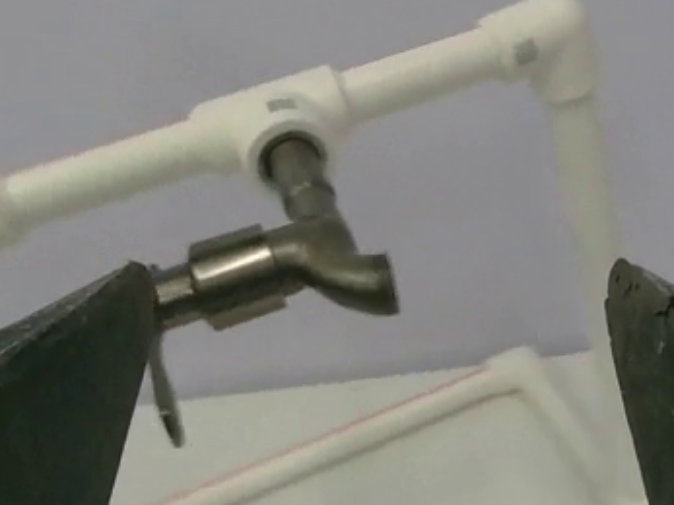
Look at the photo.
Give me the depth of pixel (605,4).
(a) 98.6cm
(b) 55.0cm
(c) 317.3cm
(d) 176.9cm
(b) 55.0cm
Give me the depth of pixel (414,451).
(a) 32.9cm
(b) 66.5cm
(b) 66.5cm
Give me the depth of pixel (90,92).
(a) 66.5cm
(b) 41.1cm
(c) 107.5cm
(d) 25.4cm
(a) 66.5cm
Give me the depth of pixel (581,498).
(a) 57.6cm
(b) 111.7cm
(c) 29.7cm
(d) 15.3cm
(a) 57.6cm
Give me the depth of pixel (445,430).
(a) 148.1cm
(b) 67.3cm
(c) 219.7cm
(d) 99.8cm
(b) 67.3cm
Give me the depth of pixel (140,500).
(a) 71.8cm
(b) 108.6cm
(a) 71.8cm
